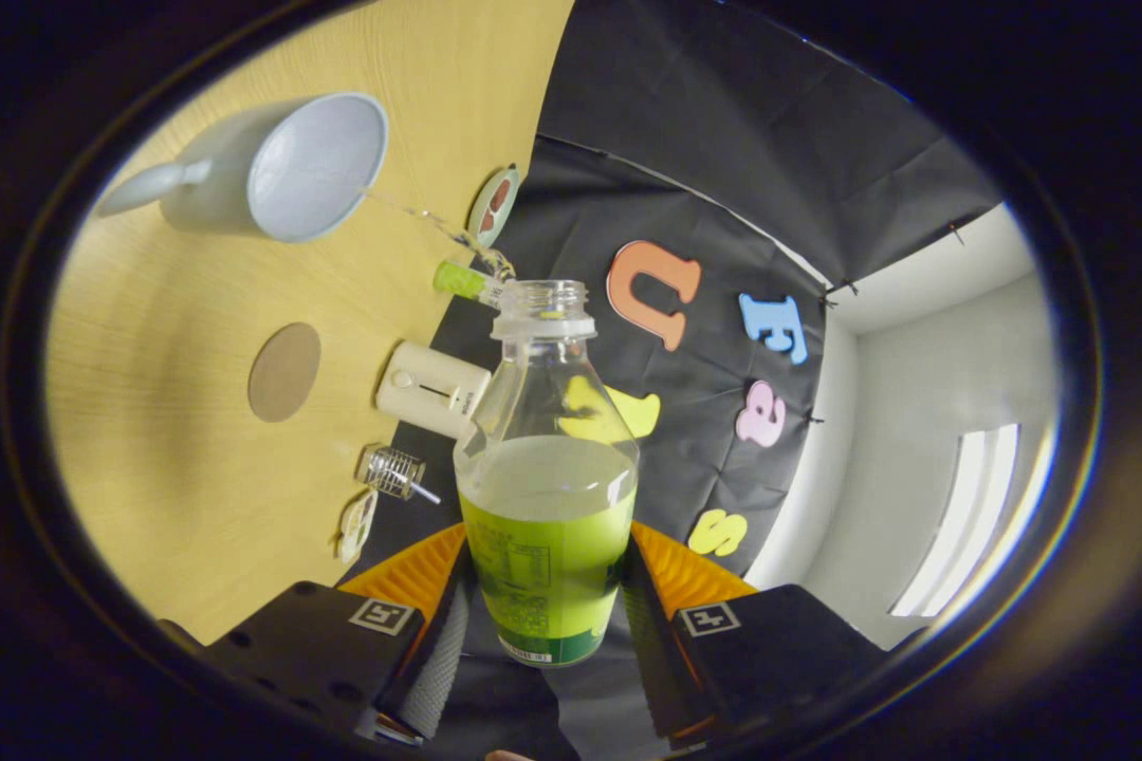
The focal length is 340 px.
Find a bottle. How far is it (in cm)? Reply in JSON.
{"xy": [547, 450], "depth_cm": 9.6}
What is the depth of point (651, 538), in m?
0.119
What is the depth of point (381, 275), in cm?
43.4
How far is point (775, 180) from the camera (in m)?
0.705
